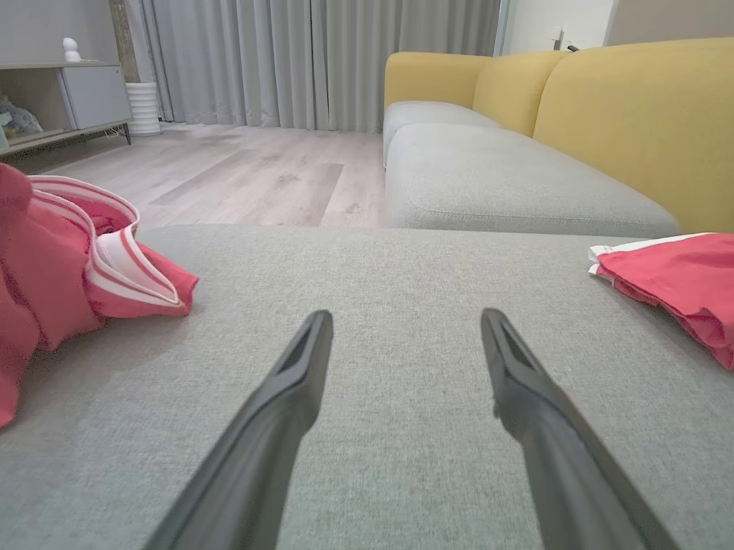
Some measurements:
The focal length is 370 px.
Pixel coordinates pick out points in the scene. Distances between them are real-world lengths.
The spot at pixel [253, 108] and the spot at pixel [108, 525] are 388 centimeters apart.
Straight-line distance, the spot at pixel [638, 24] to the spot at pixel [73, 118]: 279 centimeters.
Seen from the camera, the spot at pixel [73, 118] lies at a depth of 219 centimeters.
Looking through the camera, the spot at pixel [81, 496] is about 17 centimeters away.
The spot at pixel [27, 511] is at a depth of 17 centimeters.
